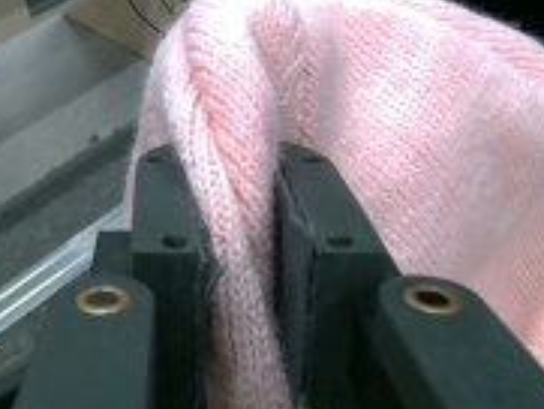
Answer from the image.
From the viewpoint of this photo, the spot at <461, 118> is 16 cm away.
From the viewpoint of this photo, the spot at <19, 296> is 124 cm away.
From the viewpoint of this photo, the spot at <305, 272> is 9 cm away.
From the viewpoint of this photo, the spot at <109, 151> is 152 cm away.
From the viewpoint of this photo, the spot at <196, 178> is 10 cm away.
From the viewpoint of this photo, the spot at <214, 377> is 9 cm away.
